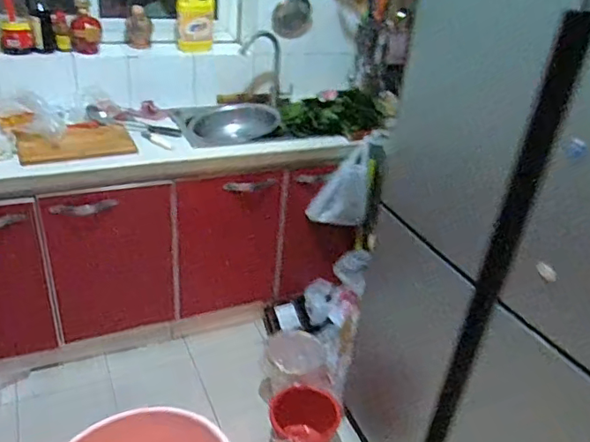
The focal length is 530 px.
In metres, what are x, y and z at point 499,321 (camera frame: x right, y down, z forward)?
(0.403, 0.198, 1.039)

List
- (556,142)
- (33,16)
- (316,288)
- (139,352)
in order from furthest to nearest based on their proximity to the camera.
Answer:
(316,288) > (139,352) > (33,16) > (556,142)

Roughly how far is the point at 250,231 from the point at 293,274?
0.261 meters

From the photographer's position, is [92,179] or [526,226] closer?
[526,226]

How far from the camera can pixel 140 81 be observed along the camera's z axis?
165.5 centimetres

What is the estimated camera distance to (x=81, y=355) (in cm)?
163.0

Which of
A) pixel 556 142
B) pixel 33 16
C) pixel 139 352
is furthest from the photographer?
pixel 139 352

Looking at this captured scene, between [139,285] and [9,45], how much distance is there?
77.7 cm

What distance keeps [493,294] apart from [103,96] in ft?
3.990

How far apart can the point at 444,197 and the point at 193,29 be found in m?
0.970

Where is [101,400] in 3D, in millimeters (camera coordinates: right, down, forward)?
(-597, 553, 1624)

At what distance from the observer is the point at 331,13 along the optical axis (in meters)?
1.760

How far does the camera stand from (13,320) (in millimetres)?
1492

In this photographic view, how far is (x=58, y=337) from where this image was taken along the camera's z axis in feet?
5.187

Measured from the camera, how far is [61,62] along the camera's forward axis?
5.062 feet

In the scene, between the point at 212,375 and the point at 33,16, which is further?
the point at 212,375

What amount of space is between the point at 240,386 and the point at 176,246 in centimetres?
52.6

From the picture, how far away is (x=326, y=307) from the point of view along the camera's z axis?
1.946 m

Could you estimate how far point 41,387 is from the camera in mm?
1547

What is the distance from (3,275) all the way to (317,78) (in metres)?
1.179

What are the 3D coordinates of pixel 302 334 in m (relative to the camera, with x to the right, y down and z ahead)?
(0.022, 0.363, 1.681)

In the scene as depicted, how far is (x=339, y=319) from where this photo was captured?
1.939m
